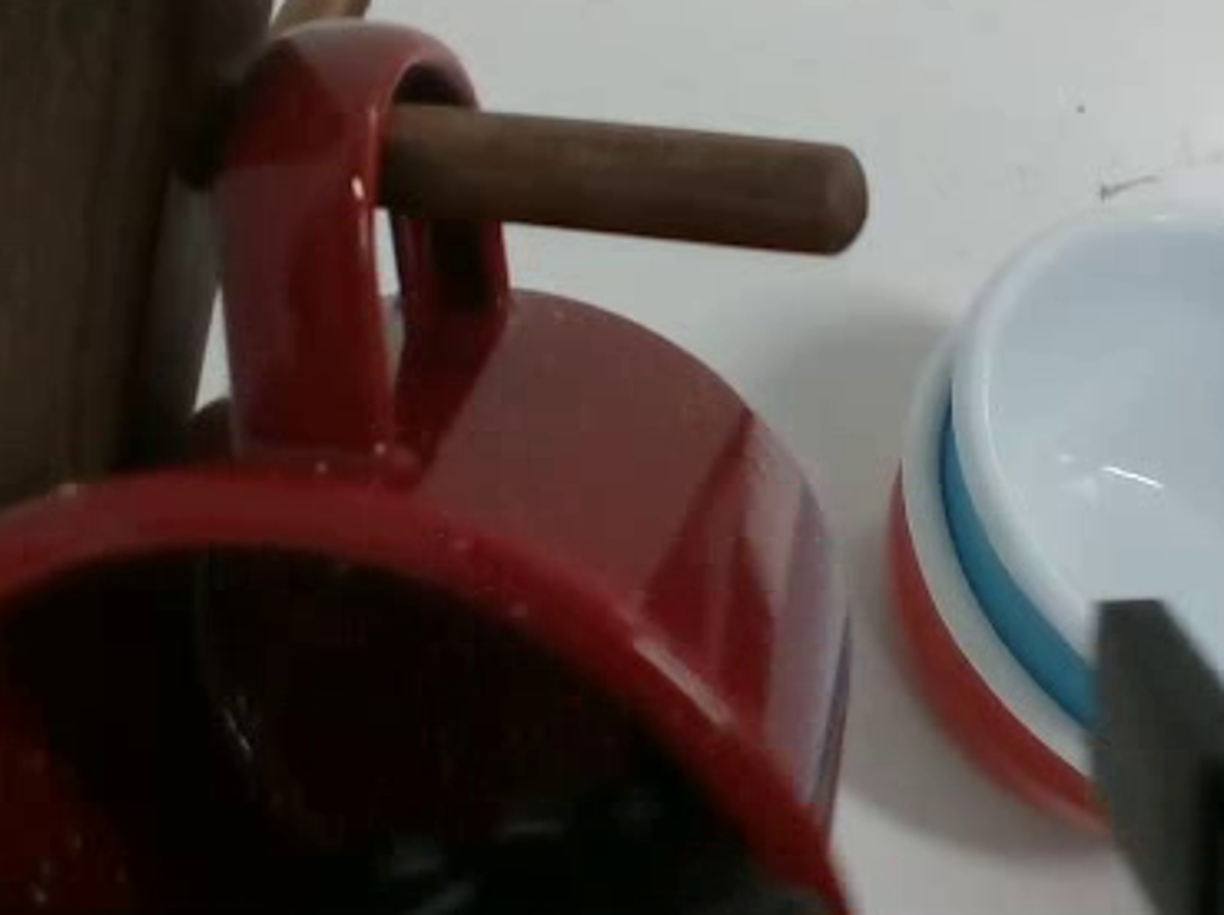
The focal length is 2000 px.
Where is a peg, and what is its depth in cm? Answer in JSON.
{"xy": [612, 187], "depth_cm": 17.1}
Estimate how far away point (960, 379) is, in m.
0.425
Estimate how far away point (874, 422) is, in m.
0.533
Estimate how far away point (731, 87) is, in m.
0.575
